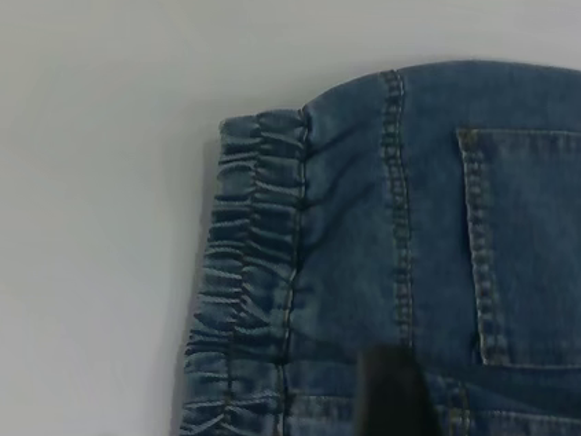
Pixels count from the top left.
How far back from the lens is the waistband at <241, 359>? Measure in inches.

Estimated at 13.7 in.

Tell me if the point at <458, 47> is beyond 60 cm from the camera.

No

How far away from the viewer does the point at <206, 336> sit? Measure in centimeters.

Its depth is about 35.1 cm.

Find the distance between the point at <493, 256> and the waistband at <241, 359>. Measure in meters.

Close to 0.137 m.

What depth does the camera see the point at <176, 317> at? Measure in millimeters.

About 366 mm from the camera.

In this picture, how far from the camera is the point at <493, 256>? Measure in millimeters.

I'd say 407 mm.

